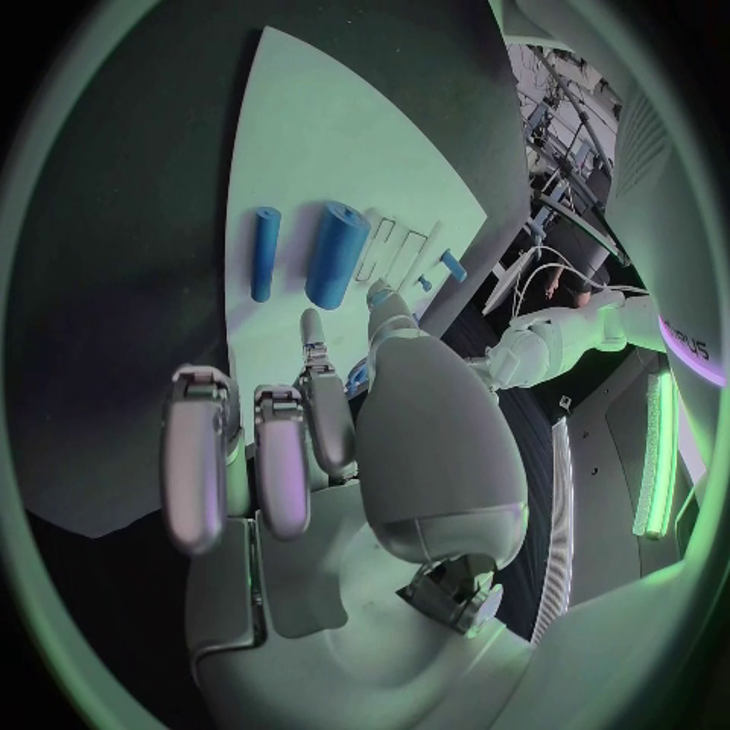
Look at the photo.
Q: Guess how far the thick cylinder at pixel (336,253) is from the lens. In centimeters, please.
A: 12.6 cm
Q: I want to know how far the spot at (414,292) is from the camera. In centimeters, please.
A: 30.6 cm
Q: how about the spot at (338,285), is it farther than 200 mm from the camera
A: nope
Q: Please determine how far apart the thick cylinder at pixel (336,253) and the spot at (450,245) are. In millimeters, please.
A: 230 mm
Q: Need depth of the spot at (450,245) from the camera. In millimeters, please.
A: 275 mm
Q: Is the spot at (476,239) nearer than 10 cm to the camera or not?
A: nope
